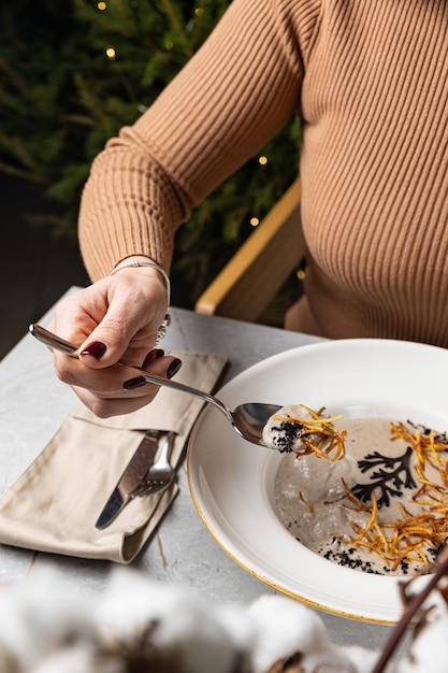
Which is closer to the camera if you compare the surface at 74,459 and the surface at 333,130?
surface at 74,459
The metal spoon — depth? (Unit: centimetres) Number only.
79.9
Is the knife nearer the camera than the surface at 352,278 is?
Yes.
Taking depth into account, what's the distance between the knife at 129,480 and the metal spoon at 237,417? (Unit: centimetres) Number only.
8.7
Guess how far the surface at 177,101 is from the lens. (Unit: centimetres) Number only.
98.7
